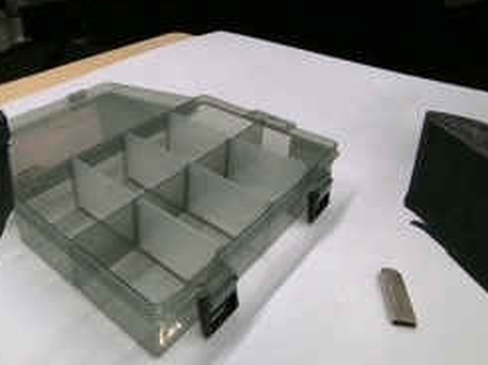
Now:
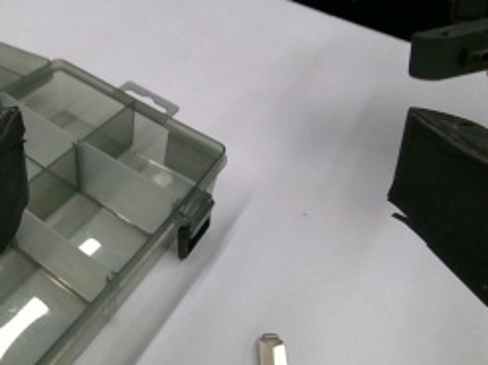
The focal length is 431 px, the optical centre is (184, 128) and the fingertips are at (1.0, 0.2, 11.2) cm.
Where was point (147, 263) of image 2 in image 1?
[286, 216]
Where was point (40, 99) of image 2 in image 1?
[187, 123]
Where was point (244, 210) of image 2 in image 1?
[353, 198]
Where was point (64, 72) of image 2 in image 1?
[206, 104]
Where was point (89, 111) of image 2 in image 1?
[227, 128]
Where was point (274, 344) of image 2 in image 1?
[392, 274]
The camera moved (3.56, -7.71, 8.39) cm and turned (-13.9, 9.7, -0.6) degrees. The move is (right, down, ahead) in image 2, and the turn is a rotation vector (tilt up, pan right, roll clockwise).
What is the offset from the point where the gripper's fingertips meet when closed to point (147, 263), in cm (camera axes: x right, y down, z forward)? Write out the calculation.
In image 1: (286, 216)
Lens distortion: small
Corrected for the turn = (286, 216) rotated by (13.9, -9.7, 0.6) degrees = (209, 110)
Disparity in y = 110 − 263 = -153 px
Pixels from centre = 110 − 128 = -18 px
Depth = (focal length × move down − pixels from centre × move ahead) / disparity = (431 × (-7.71) − (-18) × 8.39) / (-153) = (-3323.01 − (-151.02)) / (-153) = -3171.99 / (-153) = 20.7 cm
Right of the camera = (x − centre x) × depth / focal length = (147 − 184) × 20.7 / 431 = -1.8 cm
Down from the camera = (y − centre y) × depth / focal length = (263 − 128) × 20.7 / 431 = 6.5 cm
From the fingertips = (right, down, depth) − fingertips = (-1.8, 6.5, 20.7) − (1.0, 0.2, 11.2) = (-2.8, 6.3, 9.5) cm
If I closed now, would that point be between the fingertips? no
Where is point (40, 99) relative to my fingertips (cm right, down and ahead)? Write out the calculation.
In image 1: (187, 123)
Lens distortion: small
Corrected for the turn = (187, 123) rotated by (13.9, -9.7, 0.6) degrees = (113, 15)
Disparity in y = 15 − 99 = -84 px
Pixels from centre = 15 − 128 = -113 px
Depth = (focal length × move down − pixels from centre × move ahead) / disparity = (431 × (-7.71) − (-113) × 8.39) / (-84) = (-3323.01 − (-948.07)) / (-84) = -2374.94 / (-84) = 28.3 cm
Right of the camera = (x − centre x) × depth / focal length = (40 − 184) × 28.3 / 431 = -9.5 cm
Down from the camera = (y − centre y) × depth / focal length = (99 − 128) × 28.3 / 431 = -1.9 cm
From the fingertips = (right, down, depth) − fingertips = (-9.5, -1.9, 28.3) − (1.0, 0.2, 11.2) = (-10.5, -2.1, 17.1) cm
If I closed now, would that point be between the fingertips? no
